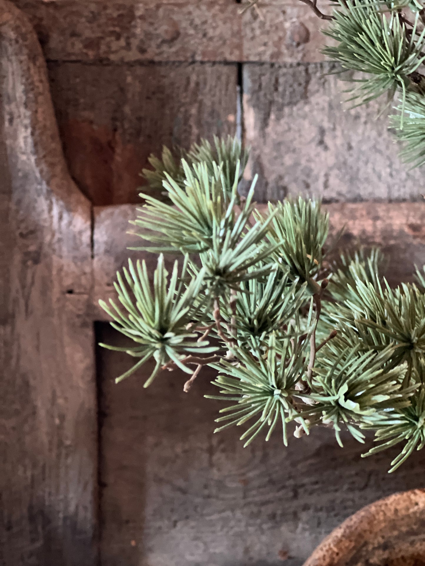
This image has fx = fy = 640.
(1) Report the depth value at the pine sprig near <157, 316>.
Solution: Roughly 473 mm from the viewpoint.
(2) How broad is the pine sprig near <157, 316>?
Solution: About 80 mm.
